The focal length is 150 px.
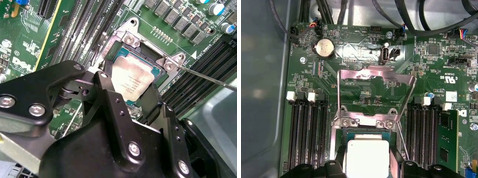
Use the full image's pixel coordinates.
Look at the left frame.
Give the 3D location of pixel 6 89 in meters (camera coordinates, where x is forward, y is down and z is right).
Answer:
(0.066, 0.001, -0.051)

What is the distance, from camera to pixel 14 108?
0.060m

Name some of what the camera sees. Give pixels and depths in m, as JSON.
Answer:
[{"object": "cpu", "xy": [132, 76], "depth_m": 0.145}, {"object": "socket", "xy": [129, 37], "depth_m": 0.128}, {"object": "thin lever", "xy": [207, 77], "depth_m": 0.109}]

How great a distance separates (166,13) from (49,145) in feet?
0.406

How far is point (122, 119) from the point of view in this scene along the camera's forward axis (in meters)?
0.076

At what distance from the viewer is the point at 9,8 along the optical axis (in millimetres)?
112

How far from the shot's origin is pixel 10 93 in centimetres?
6.5

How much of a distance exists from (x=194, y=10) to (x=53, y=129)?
0.218 m

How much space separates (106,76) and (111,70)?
1.7 cm

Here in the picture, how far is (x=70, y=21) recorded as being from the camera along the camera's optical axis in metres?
0.127

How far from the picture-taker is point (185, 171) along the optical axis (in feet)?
0.226

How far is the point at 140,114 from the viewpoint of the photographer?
0.593 ft

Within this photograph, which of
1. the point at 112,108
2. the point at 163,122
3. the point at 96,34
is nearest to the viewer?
the point at 112,108

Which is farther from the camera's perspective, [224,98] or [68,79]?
[224,98]

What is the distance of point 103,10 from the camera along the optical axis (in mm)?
122

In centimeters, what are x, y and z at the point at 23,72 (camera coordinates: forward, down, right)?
(16.1, -1.7, -10.5)

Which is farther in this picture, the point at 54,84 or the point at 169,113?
the point at 169,113

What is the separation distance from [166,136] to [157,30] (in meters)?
0.090
